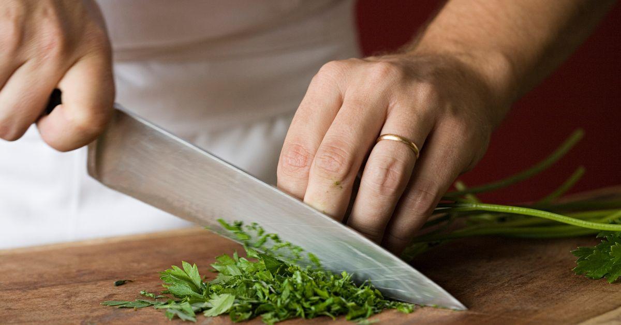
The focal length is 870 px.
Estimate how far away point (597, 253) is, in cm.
42.9
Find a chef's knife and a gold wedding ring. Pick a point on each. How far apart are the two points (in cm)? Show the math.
Chef's knife: pixel (246, 202), depth ~ 43.8 cm
Gold wedding ring: pixel (400, 140), depth ~ 41.4 cm
Gap across the image ~ 8.1 cm
Depth gap = 43.8 - 41.4 = 2.4 cm
Distance = sqrt(gap across the image**2 + depth gap**2) = sqrt(8.1**2 + 2.4**2) = 8.4 cm
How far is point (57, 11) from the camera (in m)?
0.424
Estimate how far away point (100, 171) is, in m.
0.458
